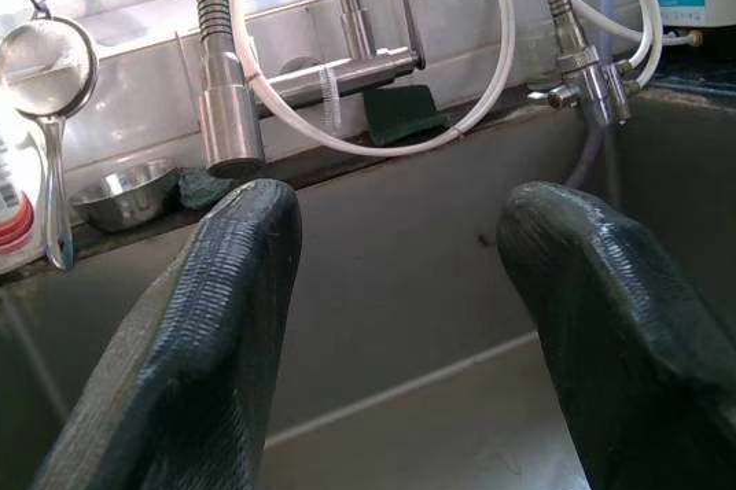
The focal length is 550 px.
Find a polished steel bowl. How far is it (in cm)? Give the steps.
Pixel: (127, 198)
Opposite edges: (82, 216), (177, 178)
Size in pixels = √((177 − 82)² + (216 − 178)²) = 102 px
Physical size ≈ 7.5 cm
Depth = focal length × physical size / size in pixels = 550 × 7.5 / 102 = 40.4 cm
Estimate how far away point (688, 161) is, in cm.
42.0
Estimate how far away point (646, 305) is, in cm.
6.2
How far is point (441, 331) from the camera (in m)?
0.505
